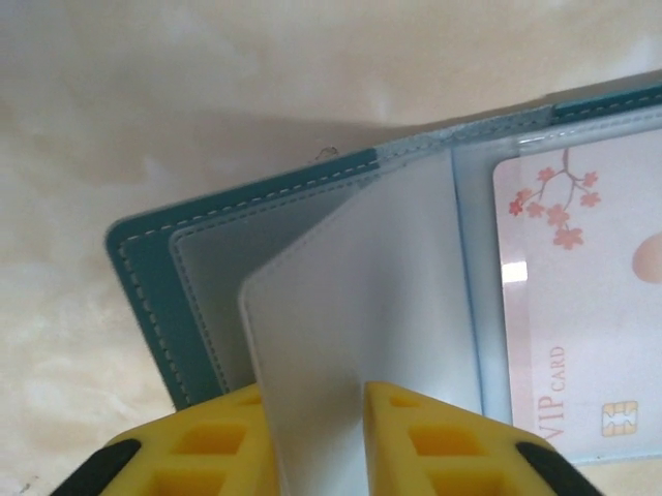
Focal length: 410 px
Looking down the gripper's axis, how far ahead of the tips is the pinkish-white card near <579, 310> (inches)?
0.4 inches.
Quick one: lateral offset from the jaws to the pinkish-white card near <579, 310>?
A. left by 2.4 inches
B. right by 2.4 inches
B
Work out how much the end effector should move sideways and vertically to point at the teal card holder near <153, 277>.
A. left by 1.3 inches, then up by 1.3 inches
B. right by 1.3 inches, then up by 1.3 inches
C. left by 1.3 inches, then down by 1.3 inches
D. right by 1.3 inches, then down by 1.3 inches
A
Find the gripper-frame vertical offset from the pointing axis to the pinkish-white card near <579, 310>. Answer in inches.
Up by 0.7 inches.
